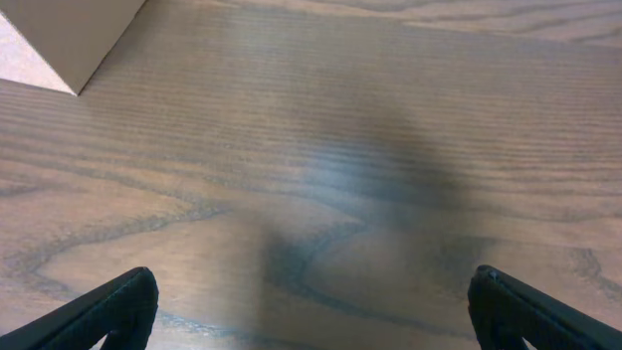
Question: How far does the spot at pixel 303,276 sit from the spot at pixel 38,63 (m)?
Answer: 0.208 meters

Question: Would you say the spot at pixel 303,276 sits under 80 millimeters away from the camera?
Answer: No

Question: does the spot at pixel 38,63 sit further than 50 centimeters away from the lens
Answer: No

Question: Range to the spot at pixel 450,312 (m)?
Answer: 0.170 meters

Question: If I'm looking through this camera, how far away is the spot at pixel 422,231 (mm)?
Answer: 189 millimeters

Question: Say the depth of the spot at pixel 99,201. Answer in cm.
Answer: 18.9 centimeters

